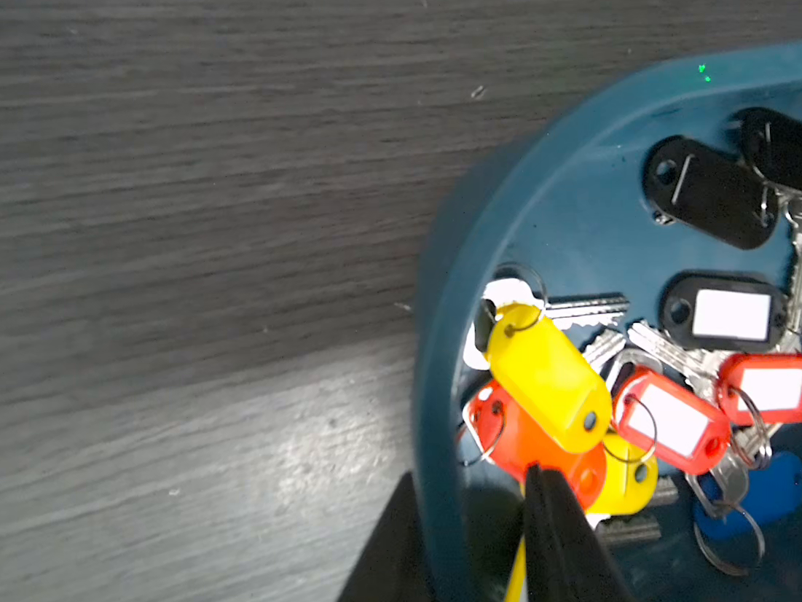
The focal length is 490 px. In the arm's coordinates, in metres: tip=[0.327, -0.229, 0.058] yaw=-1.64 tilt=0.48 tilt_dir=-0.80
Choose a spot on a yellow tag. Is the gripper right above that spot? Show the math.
Yellow tag: pixel (545, 372)
Going straight down, the gripper lands at: (417, 407)
Error right in the picture ≈ 0.025 m
Error up in the picture ≈ 0.016 m
Picture right, in the arm's axes = (cos(yaw), sin(yaw)) = (cos(-1.64), sin(-1.64)) = (-0.069, -0.998)
Picture up, in the arm's axes = (-sin(yaw), cos(yaw)) = (0.998, -0.069)
Move = error right × picture right + error up × picture up = 0.025 × (-0.069, -0.998) + 0.016 × (0.998, -0.069) = (0.014, -0.026) m
New position = tip + move = (0.327, -0.229) + (0.014, -0.026) = (0.341, -0.255) m
Length of the move = √(0.014² + (-0.026)²) = 0.030 m
Lined up (within 0.02 m)? 0.030 ≥ 0.02, so no
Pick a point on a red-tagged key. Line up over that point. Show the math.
Red-tagged key: pixel (661, 415)
Going straight down, the gripper lands at: (417, 407)
Error right in the picture ≈ 0.064 m
Error up in the picture ≈ -0.003 m
Picture right, in the arm's axes = (cos(yaw), sin(yaw)) = (cos(-1.64), sin(-1.64)) = (-0.069, -0.998)
Picture up, in the arm's axes = (-sin(yaw), cos(yaw)) = (0.998, -0.069)
Move = error right × picture right + error up × picture up = 0.064 × (-0.069, -0.998) + (-0.003) × (0.998, -0.069) = (-0.007, -0.064) m
New position = tip + move = (0.327, -0.229) + (-0.007, -0.064) = (0.320, -0.293) m
Length of the move = √((-0.007)² + (-0.064)²) = 0.064 m
Already lined up (within 0.02 m)? 0.064 ≥ 0.02, so no
